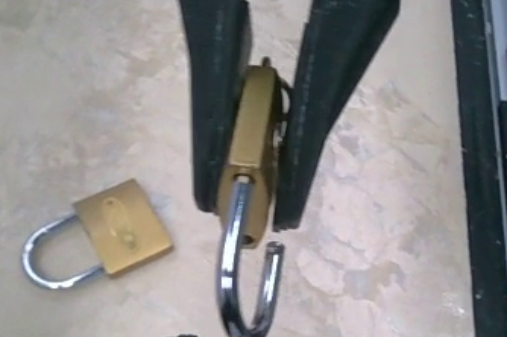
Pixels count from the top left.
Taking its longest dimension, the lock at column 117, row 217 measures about 4.0 inches.
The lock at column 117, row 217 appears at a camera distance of 18.9 inches.
